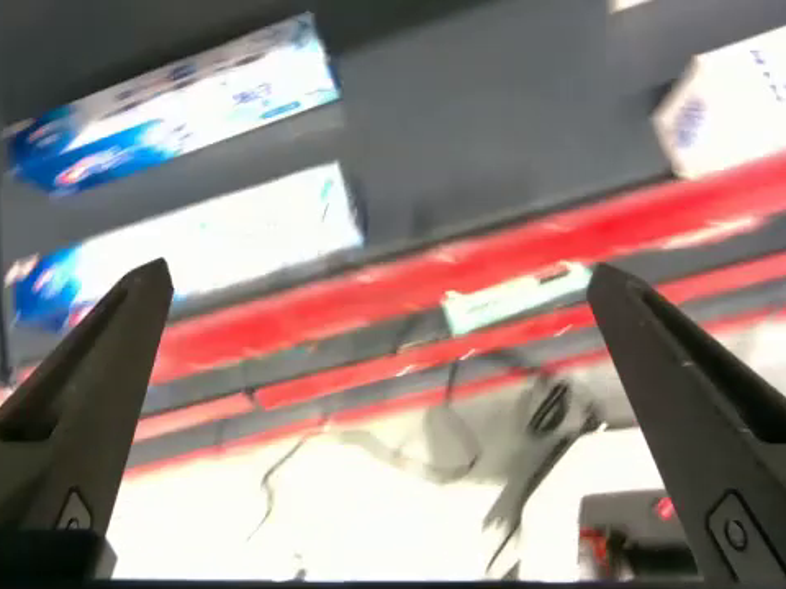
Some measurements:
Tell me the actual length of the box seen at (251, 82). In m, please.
0.198 metres
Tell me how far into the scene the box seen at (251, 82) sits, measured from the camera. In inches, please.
12.0 inches
